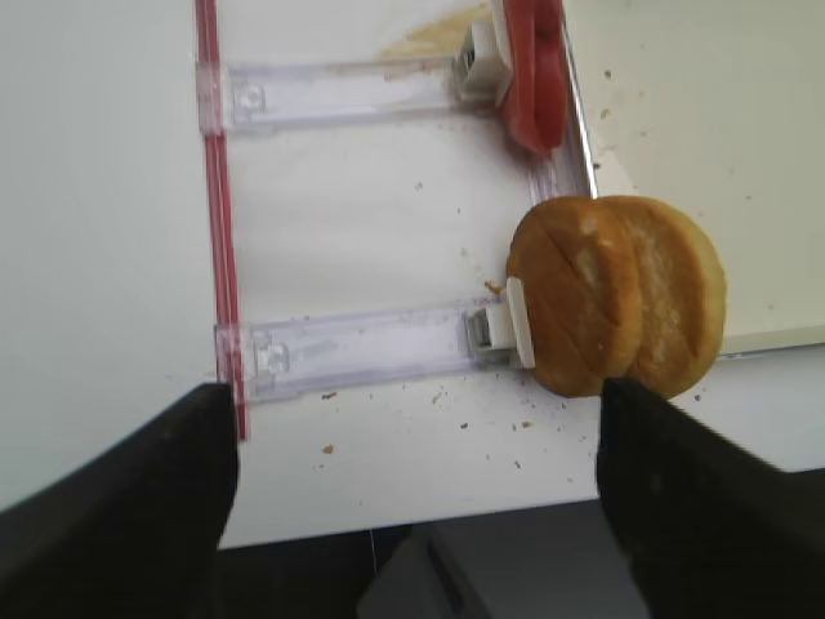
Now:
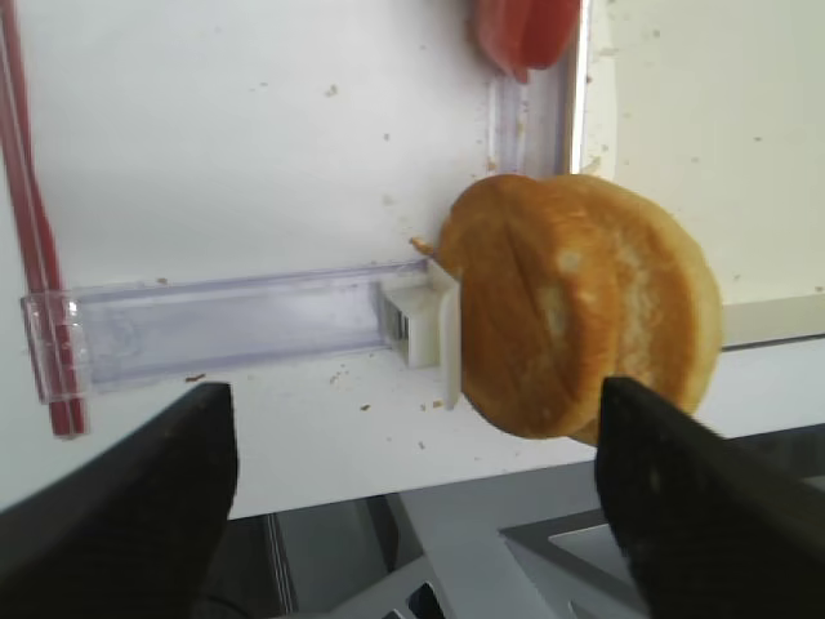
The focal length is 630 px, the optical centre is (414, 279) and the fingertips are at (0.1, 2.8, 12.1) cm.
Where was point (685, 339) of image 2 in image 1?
[693, 271]
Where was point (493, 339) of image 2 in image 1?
[552, 317]
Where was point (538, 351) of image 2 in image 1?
[583, 302]
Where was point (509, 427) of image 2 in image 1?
[579, 388]
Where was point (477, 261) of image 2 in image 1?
[532, 263]
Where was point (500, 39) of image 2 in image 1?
[521, 121]
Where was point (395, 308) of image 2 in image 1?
[477, 318]
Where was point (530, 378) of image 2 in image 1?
[583, 327]
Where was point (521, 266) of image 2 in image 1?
[560, 248]
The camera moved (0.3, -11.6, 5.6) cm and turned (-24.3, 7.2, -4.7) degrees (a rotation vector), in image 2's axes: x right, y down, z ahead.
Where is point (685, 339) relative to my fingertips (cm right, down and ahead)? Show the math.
Match in image 1: (693, 271)
Lens distortion: small
Without the rotation = (693, 271) rotated by (24.3, -7.2, 4.7) degrees = (634, 15)
Shift in y = 15 - 339 = -324 px
Pixels from centre = 15 - 279 = -264 px
Depth = (focal length * move down - pixels from centre * move ahead) / shift = (630 * (-11.6) - (-264) * 5.6) / (-324) = (-7308 - (-1478.4)) / (-324) = -5829.6 / (-324) = 18.0 cm
Right of the camera = (x - centre x) * depth / focal length = (685 - 414) * 18.0 / 630 = 7.7 cm
Down from the camera = (y - centre y) * depth / focal length = (339 - 279) * 18.0 / 630 = 1.7 cm
From the fingertips = (right, down, depth) - fingertips = (7.7, 1.7, 18.0) - (0.1, 2.8, 12.1) = (7.6, -1.1, 5.9) cm
Between the fingers? no
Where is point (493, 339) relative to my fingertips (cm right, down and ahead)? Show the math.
Match in image 1: (552, 317)
Lens distortion: small
Without the rotation = (552, 317) rotated by (24.3, -7.2, 4.7) degrees = (484, 50)
Shift in y = 50 - 339 = -289 px
Pixels from centre = 50 - 279 = -229 px
Depth = (focal length * move down - pixels from centre * move ahead) / shift = (630 * (-11.6) - (-229) * 5.6) / (-289) = (-7308 - (-1282.4)) / (-289) = -6025.6 / (-289) = 20.8 cm
Right of the camera = (x - centre x) * depth / focal length = (493 - 414) * 20.8 / 630 = 2.6 cm
Down from the camera = (y - centre y) * depth / focal length = (339 - 279) * 20.8 / 630 = 2.0 cm
From the fingertips = (right, down, depth) - fingertips = (2.6, 2.0, 20.8) - (0.1, 2.8, 12.1) = (2.5, -0.8, 8.7) cm
Between the fingers? no
